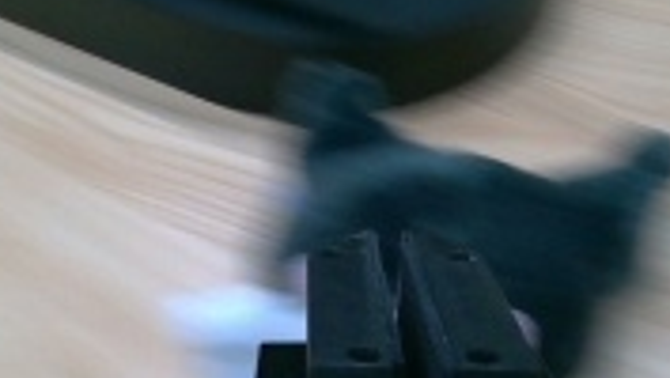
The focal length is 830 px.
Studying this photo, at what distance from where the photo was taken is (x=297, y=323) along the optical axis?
0.196 meters

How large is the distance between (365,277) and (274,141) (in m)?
0.153

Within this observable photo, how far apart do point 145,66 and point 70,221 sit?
0.211 ft

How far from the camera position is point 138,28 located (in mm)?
258

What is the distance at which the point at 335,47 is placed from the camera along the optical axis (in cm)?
23.2

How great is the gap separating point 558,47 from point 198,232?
0.435 ft

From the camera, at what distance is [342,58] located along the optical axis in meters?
0.234

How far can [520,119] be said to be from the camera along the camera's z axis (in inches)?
9.68

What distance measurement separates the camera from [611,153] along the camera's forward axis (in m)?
0.234

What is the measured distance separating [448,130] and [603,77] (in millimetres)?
54

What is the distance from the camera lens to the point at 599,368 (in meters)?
0.183

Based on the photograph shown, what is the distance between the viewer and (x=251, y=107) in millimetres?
253

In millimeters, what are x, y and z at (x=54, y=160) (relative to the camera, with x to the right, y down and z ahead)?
(-83, -8, 244)

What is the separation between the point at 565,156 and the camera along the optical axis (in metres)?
0.233

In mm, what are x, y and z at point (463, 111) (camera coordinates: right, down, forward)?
(38, -23, 250)

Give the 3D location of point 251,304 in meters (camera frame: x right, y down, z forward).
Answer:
(-0.020, 0.029, 0.201)
